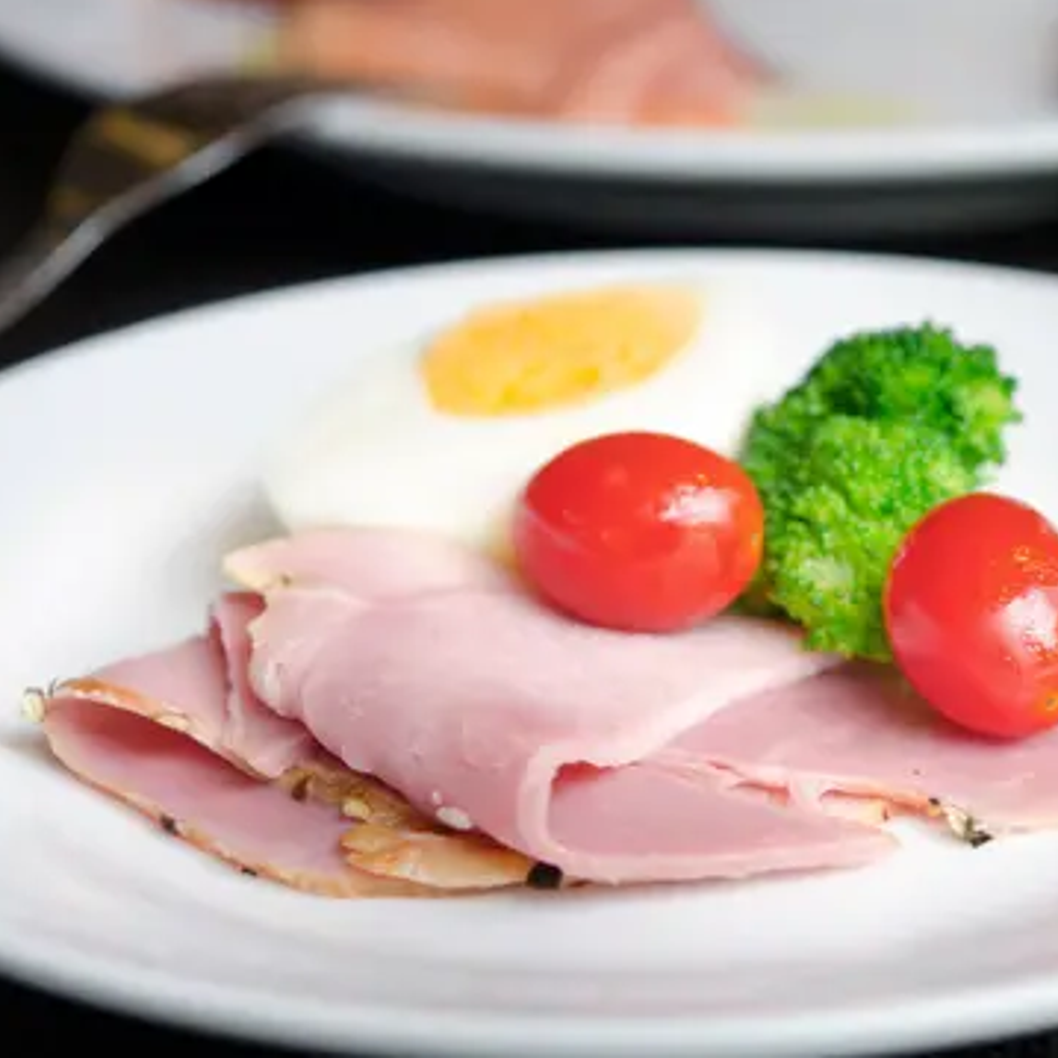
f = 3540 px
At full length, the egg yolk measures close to 1.3 in.
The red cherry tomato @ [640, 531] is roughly 1.1 in across.
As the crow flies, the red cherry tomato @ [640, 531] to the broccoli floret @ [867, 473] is 1.2 in.
